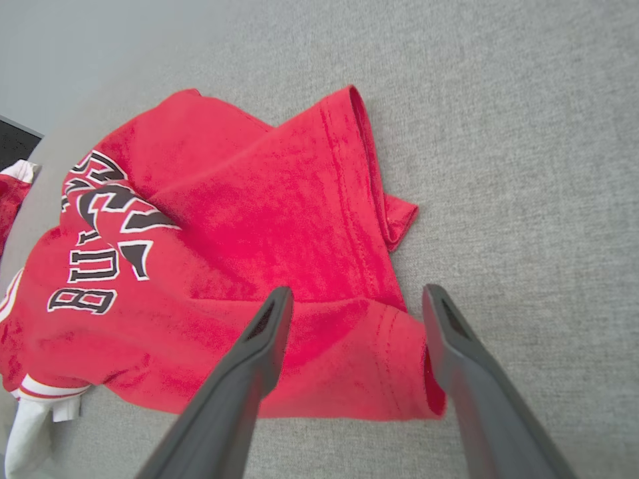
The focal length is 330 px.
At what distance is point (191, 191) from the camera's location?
210 mm

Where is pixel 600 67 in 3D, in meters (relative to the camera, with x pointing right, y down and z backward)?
(0.112, -0.070, -0.124)

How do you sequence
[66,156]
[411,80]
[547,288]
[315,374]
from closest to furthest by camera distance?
[547,288] → [315,374] → [411,80] → [66,156]

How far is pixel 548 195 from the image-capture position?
121 millimetres

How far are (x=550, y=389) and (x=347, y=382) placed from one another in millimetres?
76

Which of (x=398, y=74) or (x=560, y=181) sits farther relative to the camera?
(x=398, y=74)

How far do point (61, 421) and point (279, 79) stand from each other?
325 millimetres

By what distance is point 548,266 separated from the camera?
0.115m

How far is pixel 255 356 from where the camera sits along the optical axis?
80mm

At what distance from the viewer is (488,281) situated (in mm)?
125

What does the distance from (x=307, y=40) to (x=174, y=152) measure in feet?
0.389

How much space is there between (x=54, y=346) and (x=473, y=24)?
33.4cm

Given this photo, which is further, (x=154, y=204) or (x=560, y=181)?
(x=154, y=204)

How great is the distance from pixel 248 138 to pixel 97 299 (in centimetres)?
15.4

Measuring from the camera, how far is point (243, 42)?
10.90 inches

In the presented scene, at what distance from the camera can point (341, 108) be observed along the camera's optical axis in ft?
0.521

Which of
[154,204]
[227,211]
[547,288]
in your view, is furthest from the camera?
[154,204]

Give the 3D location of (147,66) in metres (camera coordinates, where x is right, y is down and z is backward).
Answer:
(-0.185, -0.187, -0.390)

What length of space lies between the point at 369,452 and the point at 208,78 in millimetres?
293

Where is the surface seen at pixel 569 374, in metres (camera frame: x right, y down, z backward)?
(0.089, 0.048, -0.105)

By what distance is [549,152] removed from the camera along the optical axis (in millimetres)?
125

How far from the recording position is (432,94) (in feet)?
0.532
